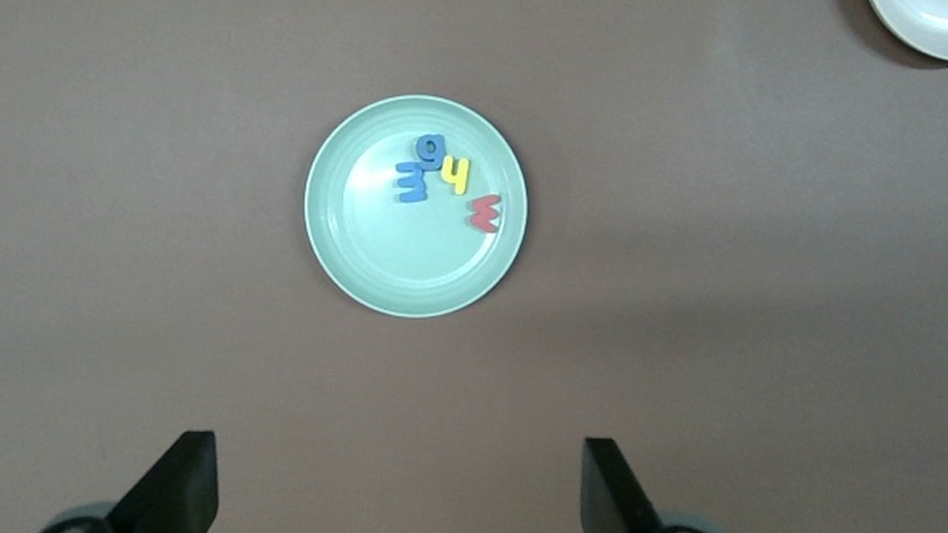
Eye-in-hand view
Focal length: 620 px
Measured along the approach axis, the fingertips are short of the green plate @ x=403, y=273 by 418 millimeters.
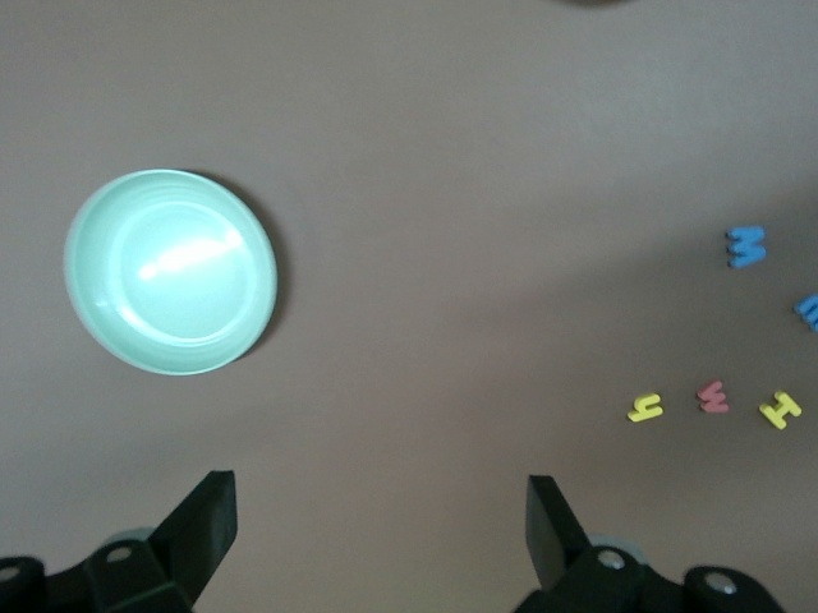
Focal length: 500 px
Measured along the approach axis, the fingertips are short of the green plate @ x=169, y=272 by 337 millimeters.
